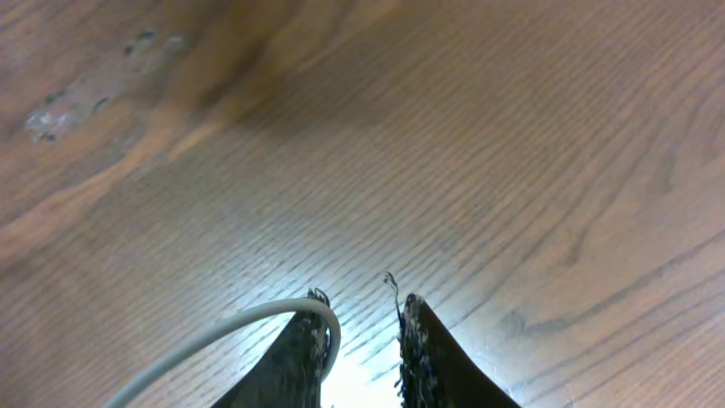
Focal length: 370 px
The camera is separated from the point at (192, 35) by 6.9 in.
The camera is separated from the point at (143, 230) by 7.2 in.
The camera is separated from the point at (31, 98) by 6.6 in.
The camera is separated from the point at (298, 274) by 7.8 in.
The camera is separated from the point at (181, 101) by 7.0 in.
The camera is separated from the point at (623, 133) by 8.6 in.
